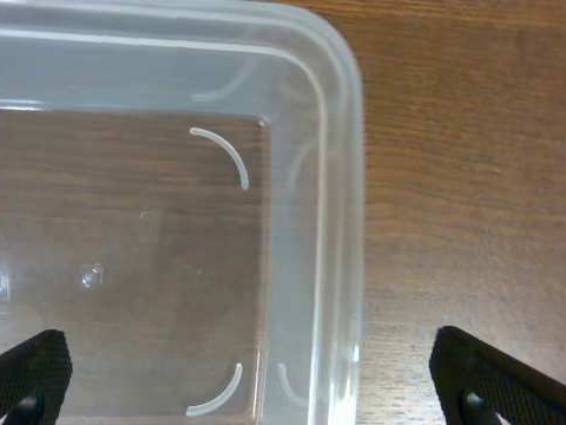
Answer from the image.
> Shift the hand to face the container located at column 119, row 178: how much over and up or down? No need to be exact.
65 millimetres to the left and 5 millimetres up
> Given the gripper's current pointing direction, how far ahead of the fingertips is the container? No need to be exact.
105 millimetres
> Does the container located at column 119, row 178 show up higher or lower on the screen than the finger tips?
higher
